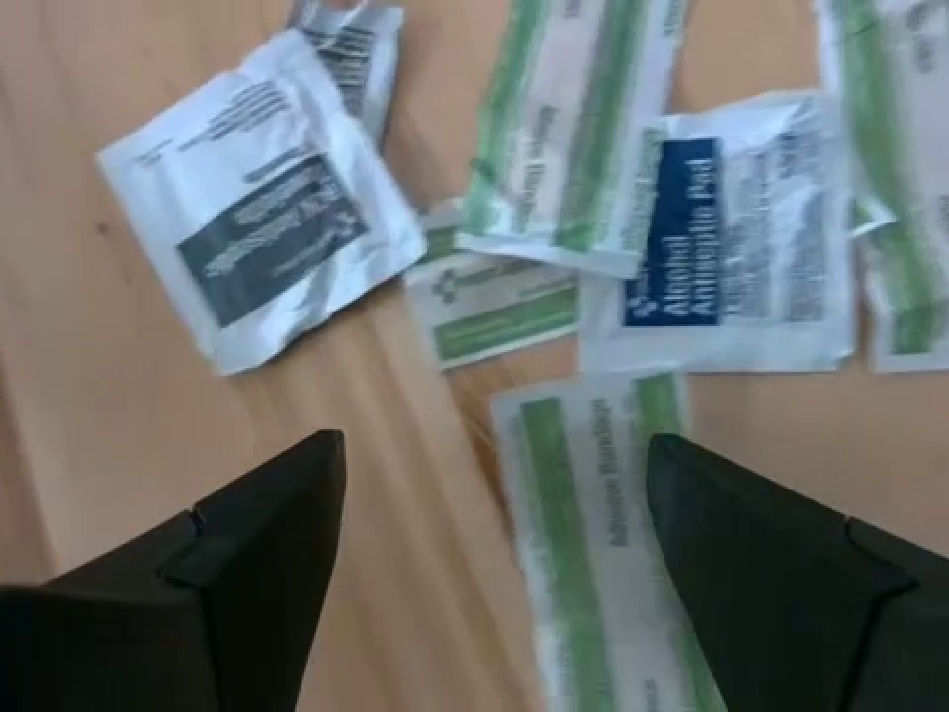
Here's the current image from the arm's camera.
Operator: Could a parallel gripper set to 9 cm close around the white packet near (269,210)? Reply YES or NO.
Robot: YES
Operator: Along the viewing direction, how far away is the alcohol pad packet near (740,299) in cm? Roughly is fine. Just the number.
Robot: 12
